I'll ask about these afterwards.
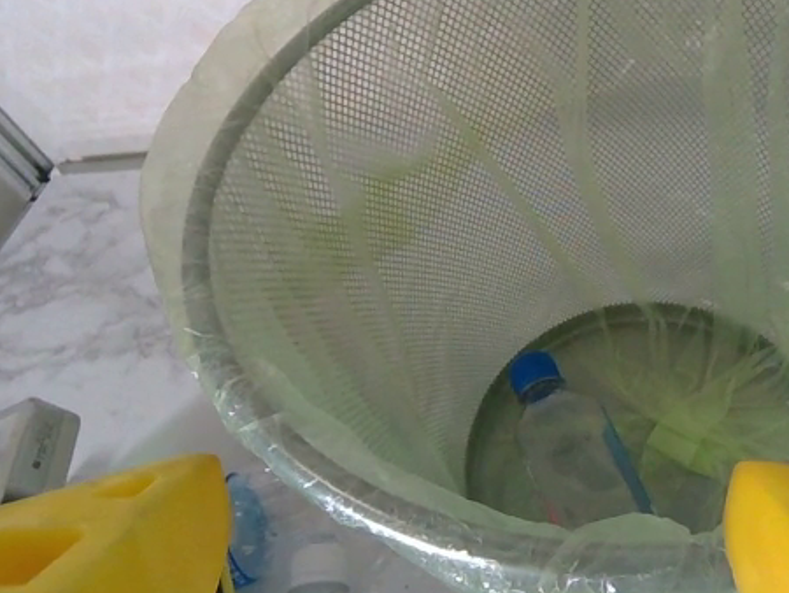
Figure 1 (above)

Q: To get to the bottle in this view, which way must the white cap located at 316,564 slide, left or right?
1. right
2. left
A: 1
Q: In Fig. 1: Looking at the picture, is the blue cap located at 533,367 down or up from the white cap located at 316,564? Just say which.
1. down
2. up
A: 2
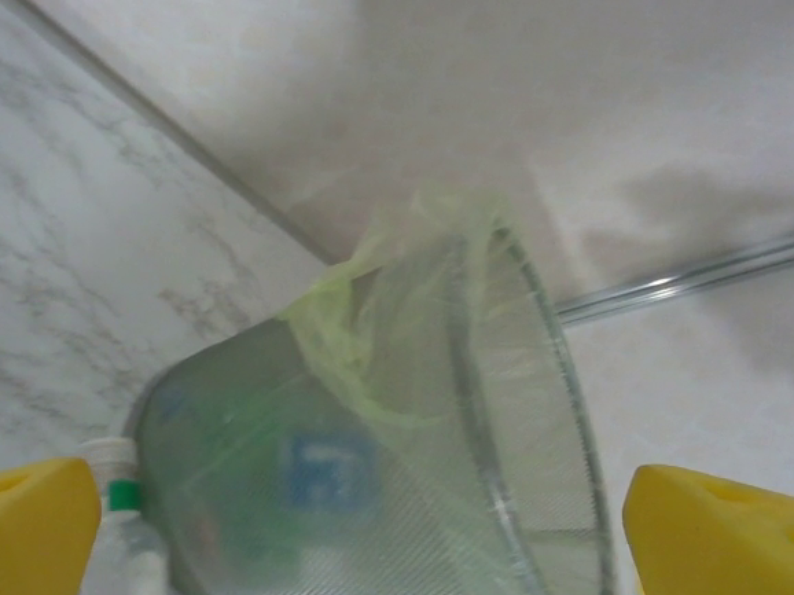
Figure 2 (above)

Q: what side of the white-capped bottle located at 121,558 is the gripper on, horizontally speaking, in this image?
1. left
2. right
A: 2
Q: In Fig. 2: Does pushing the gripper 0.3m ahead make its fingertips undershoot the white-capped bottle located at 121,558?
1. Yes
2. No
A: 2
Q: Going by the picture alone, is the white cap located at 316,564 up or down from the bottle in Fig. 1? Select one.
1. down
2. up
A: 1
